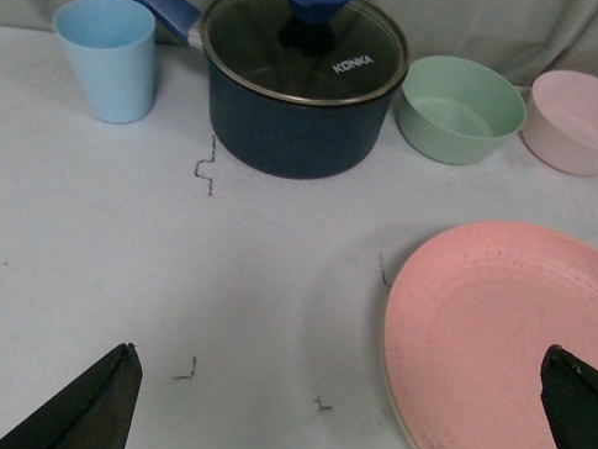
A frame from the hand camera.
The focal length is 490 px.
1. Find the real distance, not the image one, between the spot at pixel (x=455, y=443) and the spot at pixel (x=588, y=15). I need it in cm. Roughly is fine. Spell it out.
forty-two centimetres
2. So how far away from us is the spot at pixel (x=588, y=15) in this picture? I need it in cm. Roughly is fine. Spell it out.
forty-eight centimetres
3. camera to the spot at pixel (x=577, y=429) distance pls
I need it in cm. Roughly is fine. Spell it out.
nine centimetres
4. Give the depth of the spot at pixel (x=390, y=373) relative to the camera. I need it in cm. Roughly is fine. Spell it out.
twenty-nine centimetres
